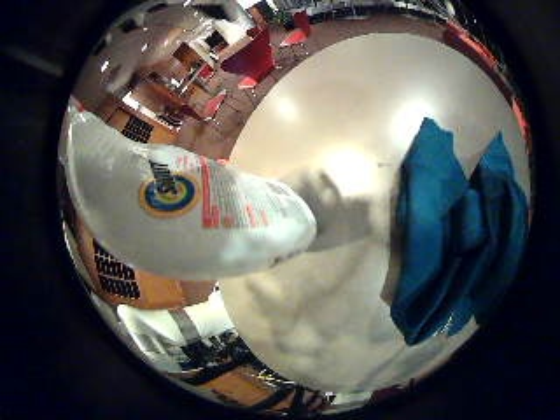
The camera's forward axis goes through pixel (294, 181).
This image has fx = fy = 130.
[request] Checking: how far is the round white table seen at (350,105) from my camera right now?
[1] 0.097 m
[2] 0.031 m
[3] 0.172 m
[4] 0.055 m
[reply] 3
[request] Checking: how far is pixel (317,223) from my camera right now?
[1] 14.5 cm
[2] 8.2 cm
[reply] 1
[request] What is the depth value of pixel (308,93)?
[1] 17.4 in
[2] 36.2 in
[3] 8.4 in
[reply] 3
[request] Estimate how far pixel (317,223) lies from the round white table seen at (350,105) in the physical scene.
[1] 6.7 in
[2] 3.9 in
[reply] 1
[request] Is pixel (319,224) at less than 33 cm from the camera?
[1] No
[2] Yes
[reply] 2
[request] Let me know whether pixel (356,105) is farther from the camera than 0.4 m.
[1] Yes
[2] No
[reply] 2
